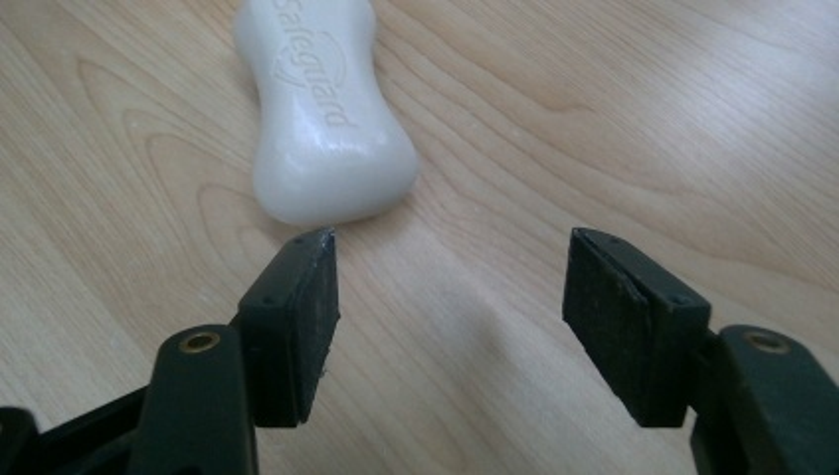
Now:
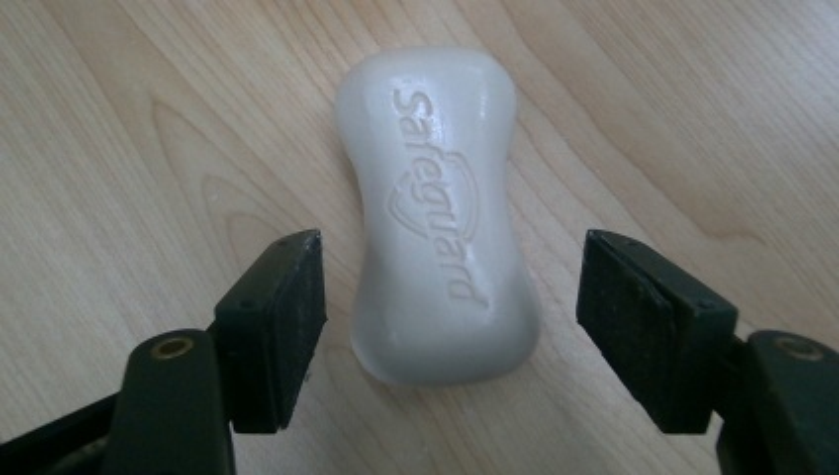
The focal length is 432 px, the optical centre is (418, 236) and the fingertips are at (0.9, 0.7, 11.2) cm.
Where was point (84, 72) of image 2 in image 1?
[14, 44]
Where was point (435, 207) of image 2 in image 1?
[310, 67]
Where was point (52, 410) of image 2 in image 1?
out of view
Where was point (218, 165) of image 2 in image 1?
[137, 101]
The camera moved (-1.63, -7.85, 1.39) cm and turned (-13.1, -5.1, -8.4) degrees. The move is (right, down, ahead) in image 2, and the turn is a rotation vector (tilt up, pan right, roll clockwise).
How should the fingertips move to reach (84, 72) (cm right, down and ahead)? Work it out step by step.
In image 1: (14, 44)
Lens distortion: small
Without the rotation = (14, 44) rotated by (13.1, 5.1, 8.4) degrees = (68, -130)
Disparity in y = -130 − 72 = -202 px
Pixels from centre = -130 − 236 = -366 px
Depth = (focal length × move down − pixels from centre × move ahead) / disparity = (432 × (-7.85) − (-366) × 1.39) / (-202) = (-3391.2 − (-508.74)) / (-202) = -2882.46 / (-202) = 14.3 cm
Right of the camera ≈ -11.2 cm
Down from the camera ≈ -5.5 cm
From the fingertips = (right, down, depth) − fingertips = (-11.2, -5.5, 14.3) − (0.9, 0.7, 11.2) = (-12.1, -6.2, 3.1) cm
If I closed now, would that point be between the fingertips? no
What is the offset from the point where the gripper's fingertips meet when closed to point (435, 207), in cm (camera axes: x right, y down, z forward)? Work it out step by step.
In image 1: (310, 67)
Lens distortion: small
Without the rotation = (310, 67) rotated by (13.1, 5.1, 8.4) degrees = (375, -70)
Disparity in y = -70 − 207 = -277 px
Pixels from centre = -70 − 236 = -306 px
Depth = (focal length × move down − pixels from centre × move ahead) / disparity = (432 × (-7.85) − (-306) × 1.39) / (-277) = (-3391.2 − (-425.34)) / (-277) = -2965.86 / (-277) = 10.7 cm
Right of the camera = (x − centre x) × depth / focal length = (435 − 418) × 10.7 / 432 = 0.4 cm
Down from the camera = (y − centre y) × depth / focal length = (207 − 236) × 10.7 / 432 = -0.7 cm
From the fingertips = (right, down, depth) − fingertips = (0.4, -0.7, 10.7) − (0.9, 0.7, 11.2) = (-0.5, -1.4, -0.5) cm
If I closed now, would that point be between the fingertips? maybe
